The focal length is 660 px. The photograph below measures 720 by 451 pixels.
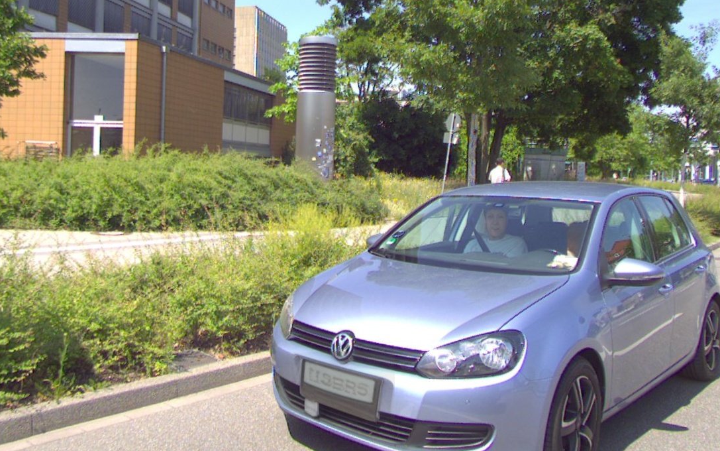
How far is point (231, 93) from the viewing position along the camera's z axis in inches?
1047

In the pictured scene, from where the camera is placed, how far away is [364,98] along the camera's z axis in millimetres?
42378

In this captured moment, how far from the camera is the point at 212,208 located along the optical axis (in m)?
13.0

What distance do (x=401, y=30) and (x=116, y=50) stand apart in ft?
44.4

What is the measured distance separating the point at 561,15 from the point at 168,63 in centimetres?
1867

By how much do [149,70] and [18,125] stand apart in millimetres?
4607

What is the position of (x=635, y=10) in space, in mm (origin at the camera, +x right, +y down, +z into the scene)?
(11010, -8427, 28242)

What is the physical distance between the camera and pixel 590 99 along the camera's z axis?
3170cm

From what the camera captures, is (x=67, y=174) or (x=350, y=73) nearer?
(x=67, y=174)

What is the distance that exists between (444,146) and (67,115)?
25.3 metres

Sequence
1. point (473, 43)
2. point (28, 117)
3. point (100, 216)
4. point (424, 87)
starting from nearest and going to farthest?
point (473, 43) → point (424, 87) → point (100, 216) → point (28, 117)

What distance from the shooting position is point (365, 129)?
133 feet

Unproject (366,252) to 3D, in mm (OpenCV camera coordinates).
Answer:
(33, 172, 4551)

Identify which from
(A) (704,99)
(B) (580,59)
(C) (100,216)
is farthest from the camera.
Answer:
(B) (580,59)

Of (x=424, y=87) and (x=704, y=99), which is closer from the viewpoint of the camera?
(x=424, y=87)

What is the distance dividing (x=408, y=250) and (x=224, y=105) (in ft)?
73.7

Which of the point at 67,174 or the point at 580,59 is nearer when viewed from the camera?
the point at 67,174

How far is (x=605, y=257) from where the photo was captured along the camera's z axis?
472 centimetres

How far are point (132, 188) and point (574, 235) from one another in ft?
31.2

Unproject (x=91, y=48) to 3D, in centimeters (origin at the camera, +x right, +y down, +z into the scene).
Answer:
(-841, -532, 1934)

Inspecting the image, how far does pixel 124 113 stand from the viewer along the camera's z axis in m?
19.4

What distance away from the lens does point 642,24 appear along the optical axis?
3021 cm

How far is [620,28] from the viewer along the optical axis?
103 ft
